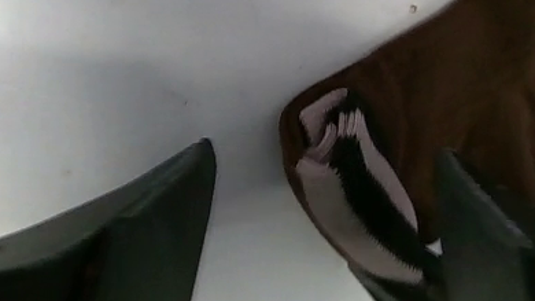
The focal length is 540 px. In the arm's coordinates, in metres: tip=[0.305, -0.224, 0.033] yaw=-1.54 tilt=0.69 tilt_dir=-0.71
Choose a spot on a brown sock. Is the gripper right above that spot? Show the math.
Brown sock: at (491, 80)
Where the gripper would land: (300, 136)
Error right in the picture: about 0.074 m
Error up in the picture: about 0.006 m
Picture right, in the arm's axes = (cos(yaw), sin(yaw)) = (cos(-1.54), sin(-1.54)) = (0.031, -1.000)
Picture up, in the arm's axes = (-sin(yaw), cos(yaw)) = (1.000, 0.031)
Move = error right * picture right + error up * picture up = 0.074 * (0.031, -1.000) + 0.006 * (1.000, 0.031) = (0.008, -0.074) m
Goal = tip + move = (0.305, -0.224) + (0.008, -0.074) = (0.313, -0.298) m
Distance to move = sqrt(0.008^2 + (-0.074)^2) = 0.074 m
Lined up (within 0.02 m)? 0.074 >= 0.02, so no
